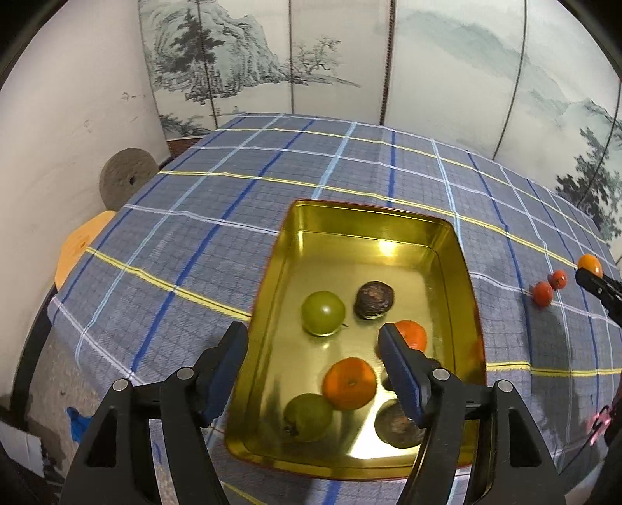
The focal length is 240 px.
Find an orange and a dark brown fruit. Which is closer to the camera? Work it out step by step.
Orange: pixel (348, 386), depth ≈ 14.5 cm
Dark brown fruit: pixel (374, 297), depth ≈ 20.0 cm
Compare the depths: 14.5 < 20.0
Closer: orange
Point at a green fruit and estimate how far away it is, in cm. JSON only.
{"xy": [307, 414], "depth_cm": 13.1}
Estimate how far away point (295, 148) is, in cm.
42.6
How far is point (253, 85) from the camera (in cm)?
94.7
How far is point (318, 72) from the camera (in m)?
0.787
